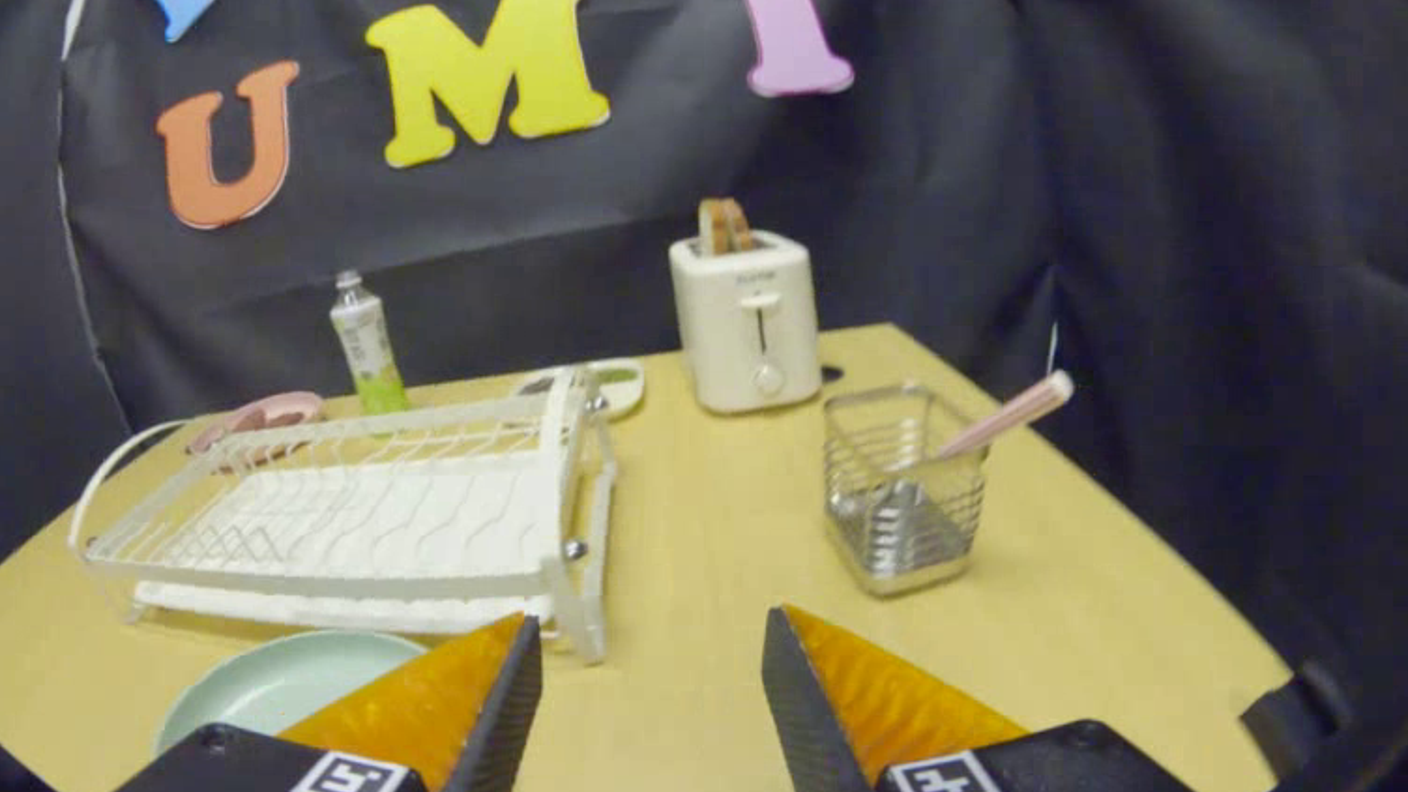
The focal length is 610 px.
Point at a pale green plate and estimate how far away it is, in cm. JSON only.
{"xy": [278, 678], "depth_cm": 25.5}
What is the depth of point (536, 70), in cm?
78.3
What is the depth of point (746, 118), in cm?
82.1
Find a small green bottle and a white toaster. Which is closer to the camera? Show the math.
Small green bottle: pixel (366, 345), depth ≈ 63.4 cm
White toaster: pixel (746, 315), depth ≈ 55.3 cm
Compare the depths: 55.3 < 63.4
Closer to the camera: white toaster
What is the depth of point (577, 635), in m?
0.29
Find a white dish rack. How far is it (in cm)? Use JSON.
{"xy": [364, 521], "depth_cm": 44.6}
